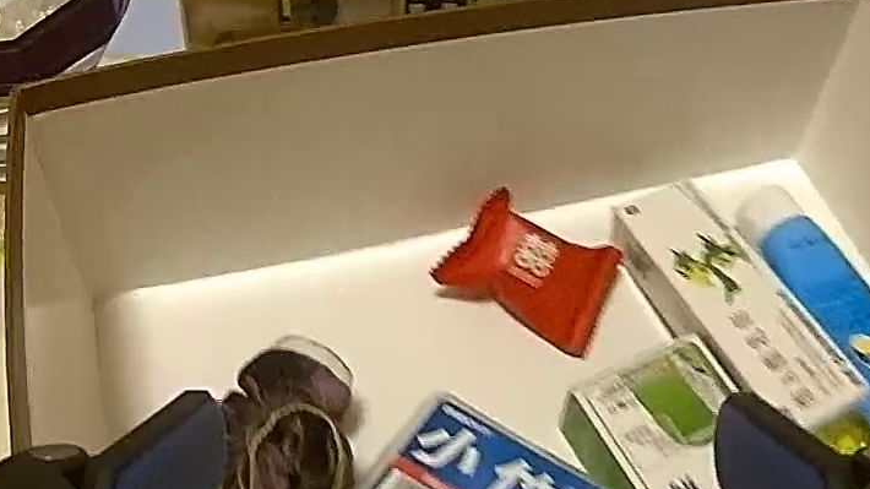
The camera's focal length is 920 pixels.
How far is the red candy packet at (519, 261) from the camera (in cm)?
36.9
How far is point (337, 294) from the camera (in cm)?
37.1
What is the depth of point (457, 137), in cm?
35.3
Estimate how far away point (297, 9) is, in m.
0.353
